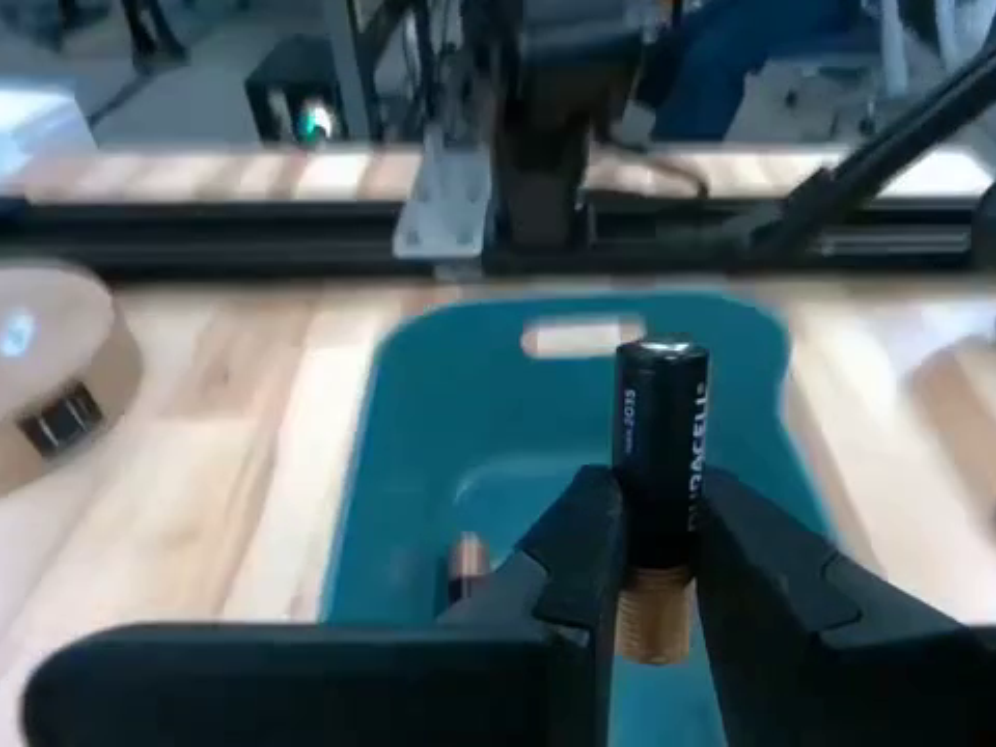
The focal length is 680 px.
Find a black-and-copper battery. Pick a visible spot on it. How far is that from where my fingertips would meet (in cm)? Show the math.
Where the fingertips would meet: pixel (658, 498), depth ≈ 11.0 cm
Black-and-copper battery: pixel (660, 411), depth ≈ 9.1 cm
Forward = object depth - fingertip depth = 9.1 - 11.0 = -1.9 cm
Right of the fingertips ≈ -0.1 cm
Down from the fingertips ≈ -1.5 cm
Straight-line distance = sqrt(forward^2 + right^2 + down^2) = sqrt((-1.9)^2 + (-0.1)^2 + (-1.5)^2) = 2.4 cm
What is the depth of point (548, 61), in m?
0.311
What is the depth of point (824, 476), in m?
0.304
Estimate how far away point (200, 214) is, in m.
0.442
